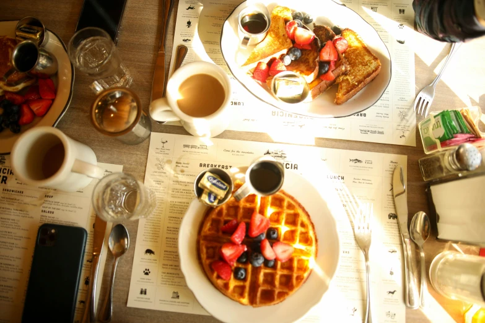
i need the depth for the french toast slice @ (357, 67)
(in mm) 551 millimetres
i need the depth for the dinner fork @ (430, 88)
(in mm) 562 millimetres
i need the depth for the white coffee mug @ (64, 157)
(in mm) 475 millimetres
